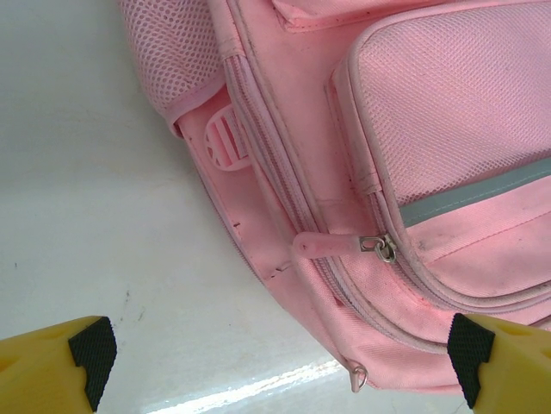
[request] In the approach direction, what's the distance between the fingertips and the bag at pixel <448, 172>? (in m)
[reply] 0.083
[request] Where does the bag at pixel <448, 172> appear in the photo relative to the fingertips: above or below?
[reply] above
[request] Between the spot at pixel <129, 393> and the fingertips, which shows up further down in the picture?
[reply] the spot at pixel <129, 393>
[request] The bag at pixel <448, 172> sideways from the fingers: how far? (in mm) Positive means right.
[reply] +80
